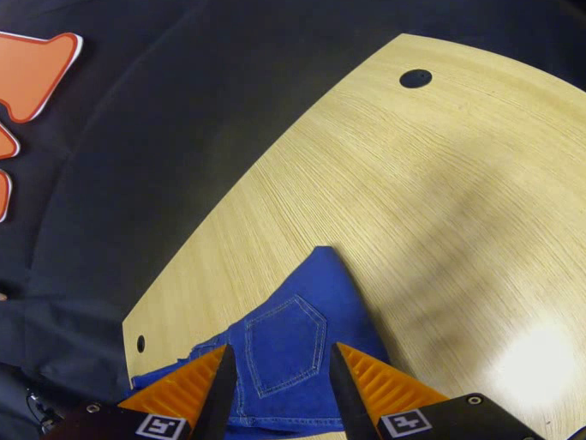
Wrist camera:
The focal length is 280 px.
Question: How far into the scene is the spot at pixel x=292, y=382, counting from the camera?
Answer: I'd estimate 8.6 in.

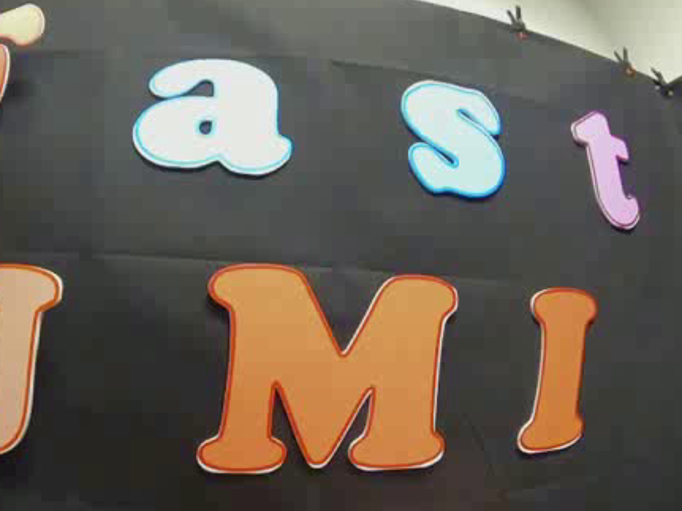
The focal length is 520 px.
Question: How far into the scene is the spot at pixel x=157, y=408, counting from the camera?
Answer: I'd estimate 24.6 in.

